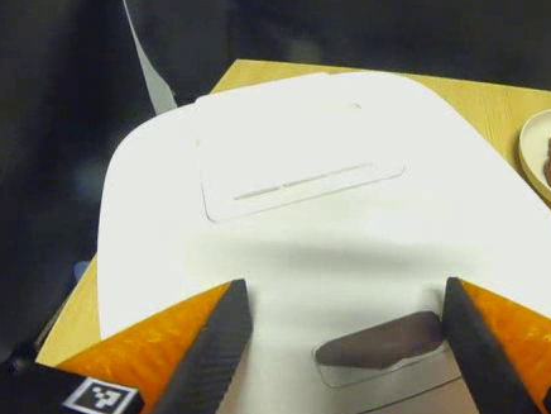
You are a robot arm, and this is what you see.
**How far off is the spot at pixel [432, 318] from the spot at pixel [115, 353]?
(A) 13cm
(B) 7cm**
(A)

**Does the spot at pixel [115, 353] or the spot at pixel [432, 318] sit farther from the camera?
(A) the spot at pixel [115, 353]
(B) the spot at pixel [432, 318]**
(B)

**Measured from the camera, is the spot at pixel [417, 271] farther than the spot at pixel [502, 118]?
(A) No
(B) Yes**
(A)

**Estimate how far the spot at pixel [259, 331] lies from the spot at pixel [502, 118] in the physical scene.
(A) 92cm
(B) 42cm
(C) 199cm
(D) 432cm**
(B)

